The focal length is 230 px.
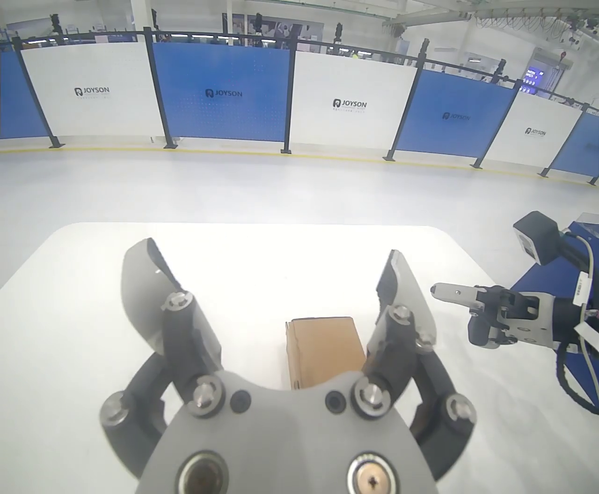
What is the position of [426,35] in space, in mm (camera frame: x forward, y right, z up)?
(3641, 2400, 3747)

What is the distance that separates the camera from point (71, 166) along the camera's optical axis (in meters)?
2.382

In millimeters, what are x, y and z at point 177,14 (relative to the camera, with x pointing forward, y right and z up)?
(3194, -1773, 3628)

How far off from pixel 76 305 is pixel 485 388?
0.672 m

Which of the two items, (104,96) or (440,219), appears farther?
(104,96)

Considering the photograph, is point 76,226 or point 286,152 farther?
point 286,152

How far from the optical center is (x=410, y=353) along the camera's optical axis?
7.4 centimetres

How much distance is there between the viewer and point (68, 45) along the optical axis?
2.092 meters

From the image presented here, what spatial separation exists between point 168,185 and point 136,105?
1.329 m

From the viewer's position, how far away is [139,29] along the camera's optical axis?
7.322ft

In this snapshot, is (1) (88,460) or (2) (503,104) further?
(2) (503,104)

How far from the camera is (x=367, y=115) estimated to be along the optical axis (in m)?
2.775

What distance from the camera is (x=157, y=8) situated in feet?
10.262

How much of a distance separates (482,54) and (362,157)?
3.162 m

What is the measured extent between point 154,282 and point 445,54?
5.818 metres

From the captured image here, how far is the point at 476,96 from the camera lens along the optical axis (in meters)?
2.574

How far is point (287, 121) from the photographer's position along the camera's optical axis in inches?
110.43
